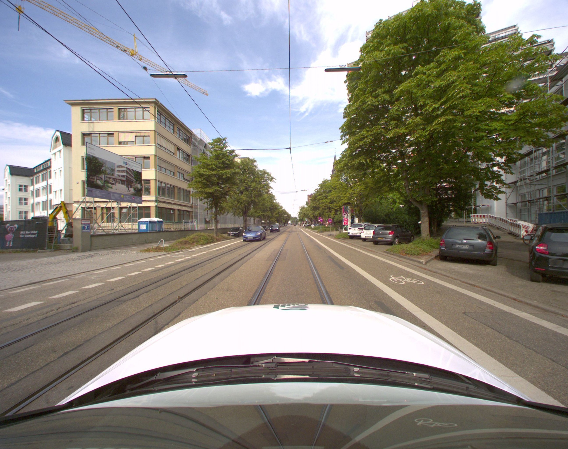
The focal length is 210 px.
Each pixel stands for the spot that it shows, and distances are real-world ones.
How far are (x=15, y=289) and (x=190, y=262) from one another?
463 centimetres

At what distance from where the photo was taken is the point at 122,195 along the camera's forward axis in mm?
16469

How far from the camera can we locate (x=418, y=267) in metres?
7.64

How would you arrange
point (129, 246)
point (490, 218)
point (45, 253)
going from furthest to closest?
point (490, 218), point (129, 246), point (45, 253)

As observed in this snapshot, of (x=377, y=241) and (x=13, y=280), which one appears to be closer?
(x=13, y=280)

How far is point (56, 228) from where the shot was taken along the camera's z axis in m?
13.3

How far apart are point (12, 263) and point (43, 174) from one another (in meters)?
78.2

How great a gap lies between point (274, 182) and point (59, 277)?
30609 millimetres

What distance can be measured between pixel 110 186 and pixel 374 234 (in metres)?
19.5

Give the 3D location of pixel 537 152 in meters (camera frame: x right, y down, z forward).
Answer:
(21.33, -5.97, 18.18)

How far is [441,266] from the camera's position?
7.58 m

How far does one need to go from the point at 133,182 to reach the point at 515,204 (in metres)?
35.8

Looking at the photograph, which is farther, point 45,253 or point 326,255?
point 45,253

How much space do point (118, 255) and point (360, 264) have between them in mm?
12851

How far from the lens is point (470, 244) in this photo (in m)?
7.65

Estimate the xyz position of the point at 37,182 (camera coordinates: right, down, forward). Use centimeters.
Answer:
(-7569, -1228, 6420)

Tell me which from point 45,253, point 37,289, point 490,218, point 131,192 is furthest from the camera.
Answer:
point 490,218

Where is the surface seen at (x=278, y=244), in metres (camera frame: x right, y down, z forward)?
(-0.76, 1.62, 16.44)

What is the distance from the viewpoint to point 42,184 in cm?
5954

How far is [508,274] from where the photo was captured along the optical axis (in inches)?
249

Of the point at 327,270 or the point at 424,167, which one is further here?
the point at 424,167

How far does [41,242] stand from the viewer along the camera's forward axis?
508 inches

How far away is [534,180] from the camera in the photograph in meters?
18.8
